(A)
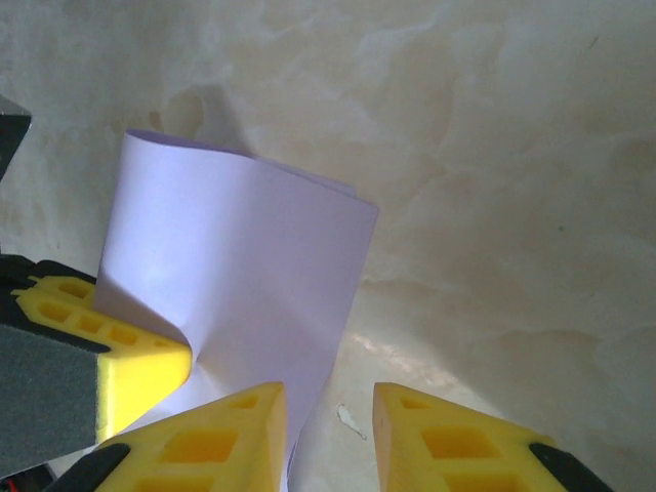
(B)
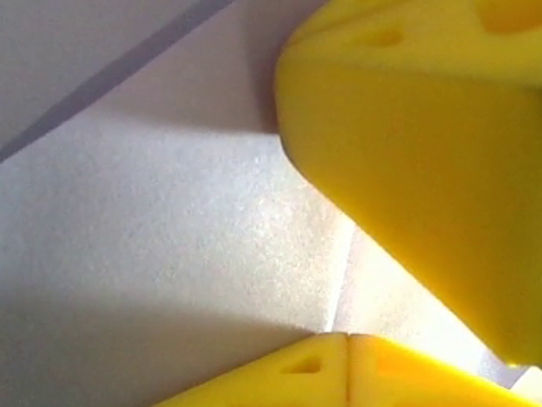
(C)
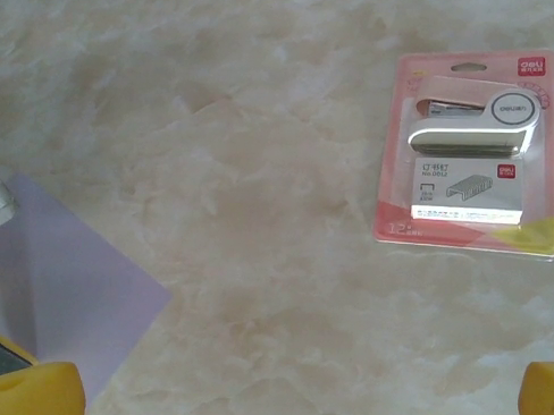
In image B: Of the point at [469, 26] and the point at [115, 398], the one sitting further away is the point at [115, 398].
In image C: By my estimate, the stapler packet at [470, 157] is 23.6 cm from the camera.
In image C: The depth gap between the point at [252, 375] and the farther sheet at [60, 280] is 7.0 cm.
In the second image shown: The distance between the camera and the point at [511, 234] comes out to 5.3 cm.
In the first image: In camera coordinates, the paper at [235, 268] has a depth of 14.2 cm.
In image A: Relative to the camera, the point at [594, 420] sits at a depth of 8.4 cm.
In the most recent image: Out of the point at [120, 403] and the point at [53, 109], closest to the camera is the point at [120, 403].
